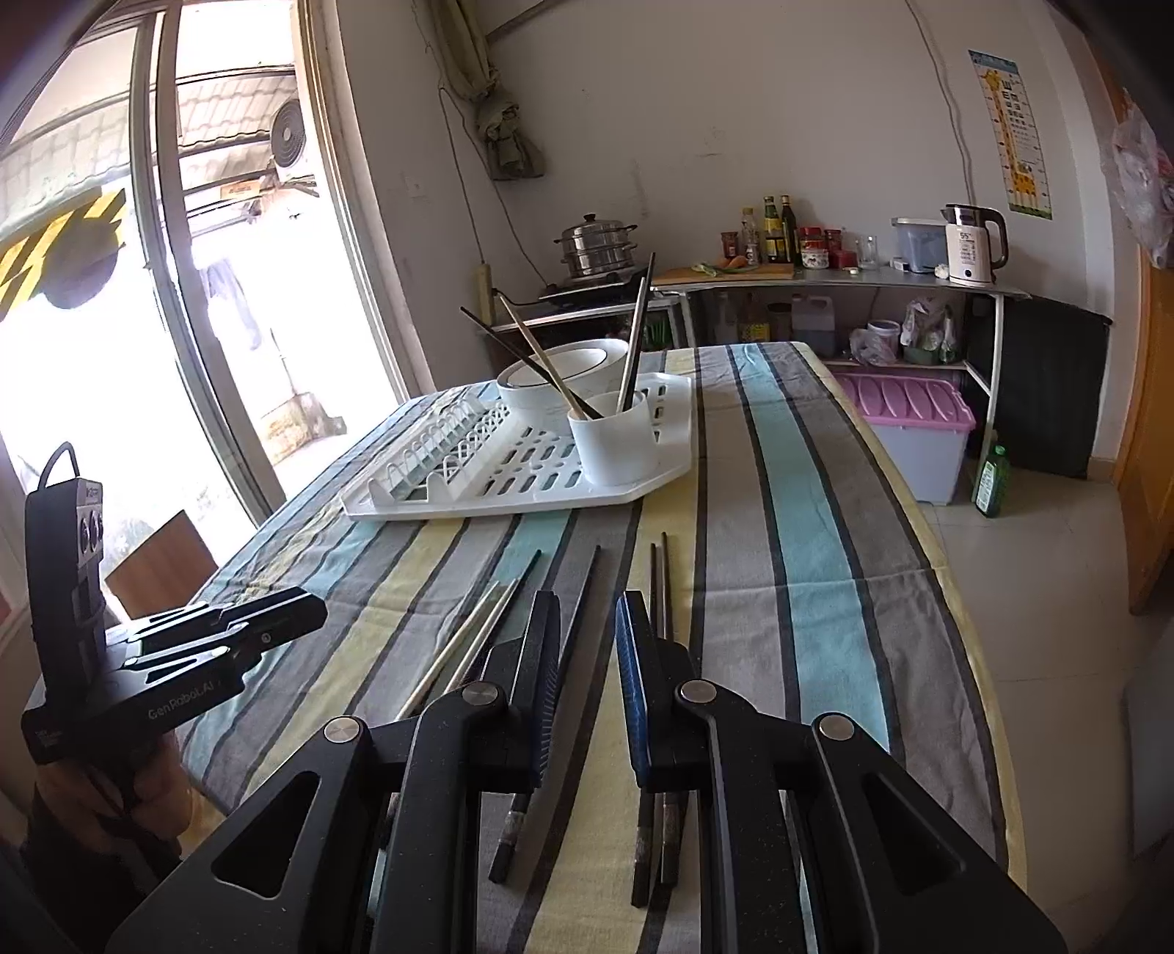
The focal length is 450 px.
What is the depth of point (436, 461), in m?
0.523
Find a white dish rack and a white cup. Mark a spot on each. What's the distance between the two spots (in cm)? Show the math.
White dish rack: pixel (475, 461), depth: about 47.2 cm
White cup: pixel (617, 445), depth: about 35.6 cm
Gap in the image plane: about 14.3 cm
Depth gap = 47.2 - 35.6 = 11.6 cm
Total distance = sqrt(gap in the image plane^2 + depth gap^2) = sqrt(14.3^2 + 11.6^2) = 18.4 cm
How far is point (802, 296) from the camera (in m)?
1.360
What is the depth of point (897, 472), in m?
0.313
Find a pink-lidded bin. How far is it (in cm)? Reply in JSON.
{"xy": [923, 422], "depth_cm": 103.5}
